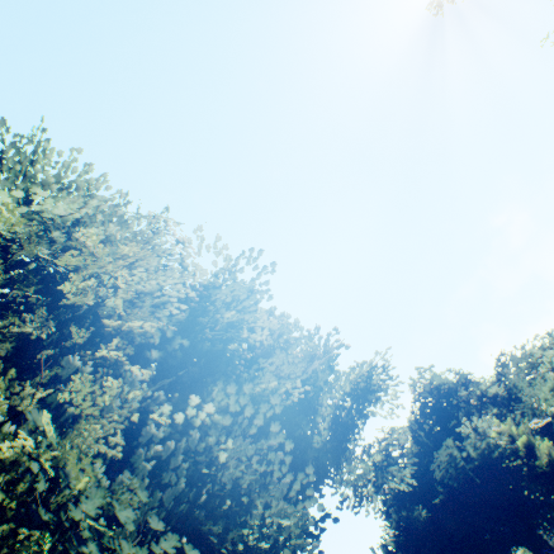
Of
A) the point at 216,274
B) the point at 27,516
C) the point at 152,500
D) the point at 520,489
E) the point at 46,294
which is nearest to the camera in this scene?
the point at 27,516

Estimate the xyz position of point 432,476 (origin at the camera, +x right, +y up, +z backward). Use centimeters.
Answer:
(1743, -2186, -4377)

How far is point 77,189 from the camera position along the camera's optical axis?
23973mm

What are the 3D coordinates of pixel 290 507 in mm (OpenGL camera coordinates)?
(757, -10097, -18319)

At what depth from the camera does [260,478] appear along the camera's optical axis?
17.5 meters

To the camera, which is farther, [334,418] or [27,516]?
[334,418]

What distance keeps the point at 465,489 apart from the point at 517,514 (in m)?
5.00

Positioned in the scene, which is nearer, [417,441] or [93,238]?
[93,238]

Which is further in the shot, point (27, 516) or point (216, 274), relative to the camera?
point (216, 274)

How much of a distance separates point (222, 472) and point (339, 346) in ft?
62.3

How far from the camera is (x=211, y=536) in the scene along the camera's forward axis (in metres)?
16.6

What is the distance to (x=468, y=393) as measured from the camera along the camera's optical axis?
50.3m

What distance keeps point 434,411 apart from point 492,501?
13171 millimetres

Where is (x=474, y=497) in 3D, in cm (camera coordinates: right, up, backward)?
(2008, -2212, -3946)

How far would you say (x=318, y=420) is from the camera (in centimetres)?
3300

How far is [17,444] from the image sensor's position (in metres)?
8.35

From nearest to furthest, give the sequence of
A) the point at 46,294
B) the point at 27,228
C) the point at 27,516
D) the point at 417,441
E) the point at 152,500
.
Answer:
the point at 27,516, the point at 152,500, the point at 46,294, the point at 27,228, the point at 417,441

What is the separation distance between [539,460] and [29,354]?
3791cm

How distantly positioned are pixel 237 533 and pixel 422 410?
131 feet

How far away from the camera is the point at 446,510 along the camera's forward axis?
40.1 meters

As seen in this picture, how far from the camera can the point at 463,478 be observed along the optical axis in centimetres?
4096

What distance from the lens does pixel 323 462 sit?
3014 cm

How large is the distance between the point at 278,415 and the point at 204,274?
11.7m
